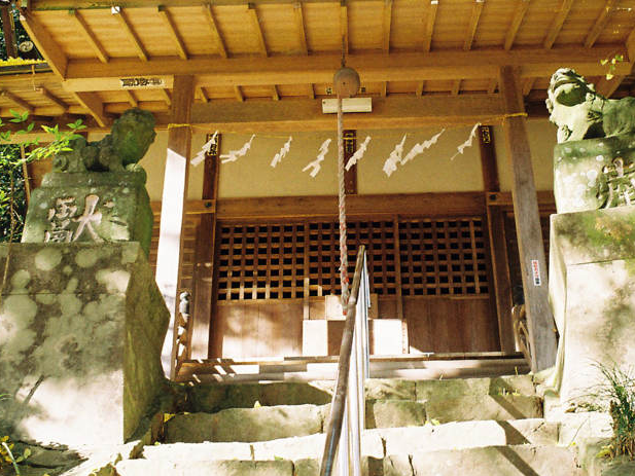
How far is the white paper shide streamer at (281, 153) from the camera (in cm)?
828.1
